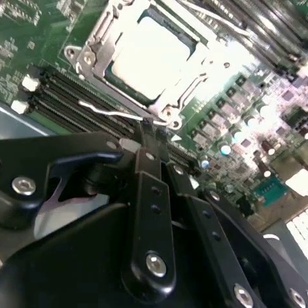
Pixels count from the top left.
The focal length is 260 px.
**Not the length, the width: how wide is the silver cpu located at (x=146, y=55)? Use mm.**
Close to 41 mm.

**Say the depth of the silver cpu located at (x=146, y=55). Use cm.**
The silver cpu located at (x=146, y=55) sits about 17.2 cm away.

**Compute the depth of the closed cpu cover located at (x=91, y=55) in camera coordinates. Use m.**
The depth is 0.175 m.

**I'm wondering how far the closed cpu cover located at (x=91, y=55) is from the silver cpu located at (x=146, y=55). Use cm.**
Looks like 3.7 cm.

